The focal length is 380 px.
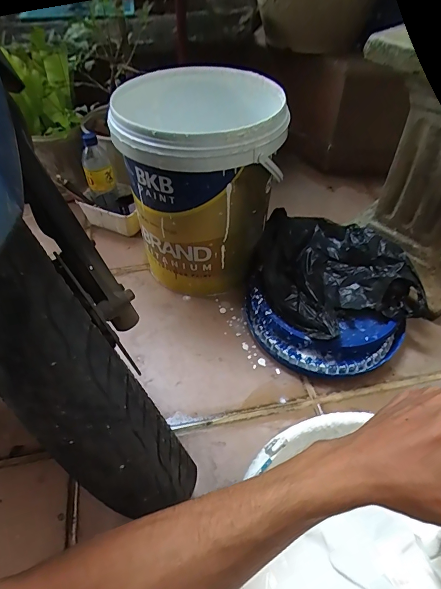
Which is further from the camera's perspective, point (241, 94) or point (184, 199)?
point (241, 94)

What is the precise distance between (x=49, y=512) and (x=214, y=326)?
41.0 centimetres

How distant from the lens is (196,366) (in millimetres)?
706

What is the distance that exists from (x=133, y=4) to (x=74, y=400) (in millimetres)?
1292

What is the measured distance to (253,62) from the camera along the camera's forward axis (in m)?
1.056

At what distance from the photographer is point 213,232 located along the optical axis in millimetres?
689

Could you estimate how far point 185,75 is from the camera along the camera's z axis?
773mm

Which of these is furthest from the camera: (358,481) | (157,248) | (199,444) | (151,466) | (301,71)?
(301,71)

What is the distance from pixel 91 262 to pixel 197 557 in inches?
13.64

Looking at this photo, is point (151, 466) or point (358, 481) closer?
point (358, 481)

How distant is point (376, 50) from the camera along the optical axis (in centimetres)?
60.5

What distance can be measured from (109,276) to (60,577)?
0.331m

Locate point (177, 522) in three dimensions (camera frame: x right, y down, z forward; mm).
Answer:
(-29, 156, 260)

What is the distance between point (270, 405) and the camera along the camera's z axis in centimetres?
65.5

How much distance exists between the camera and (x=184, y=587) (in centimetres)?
24.1

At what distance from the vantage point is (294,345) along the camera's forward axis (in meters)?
0.704

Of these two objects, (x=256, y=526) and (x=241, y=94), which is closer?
(x=256, y=526)

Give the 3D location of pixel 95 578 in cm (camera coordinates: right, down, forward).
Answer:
(-8.1, 18.3, 24.5)

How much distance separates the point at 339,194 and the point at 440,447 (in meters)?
0.964

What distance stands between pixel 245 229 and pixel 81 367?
0.517m

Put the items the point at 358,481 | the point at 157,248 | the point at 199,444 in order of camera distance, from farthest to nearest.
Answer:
the point at 157,248, the point at 199,444, the point at 358,481

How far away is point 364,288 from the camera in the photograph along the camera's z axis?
73.5 cm

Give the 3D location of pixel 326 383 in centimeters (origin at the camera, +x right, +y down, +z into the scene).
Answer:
(19.0, 15.9, 68.0)
